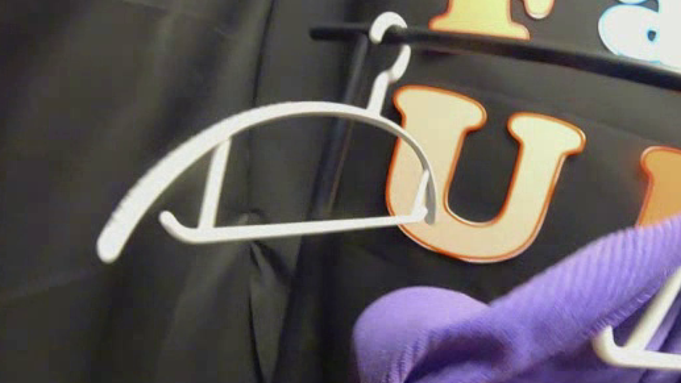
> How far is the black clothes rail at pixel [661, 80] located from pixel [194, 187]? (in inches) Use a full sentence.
The distance of the black clothes rail at pixel [661, 80] from pixel [194, 187] is about 27.0 inches.
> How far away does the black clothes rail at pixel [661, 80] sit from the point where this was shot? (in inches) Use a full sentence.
The range from the camera to the black clothes rail at pixel [661, 80] is 7.6 inches.
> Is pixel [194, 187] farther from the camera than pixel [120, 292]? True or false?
True.
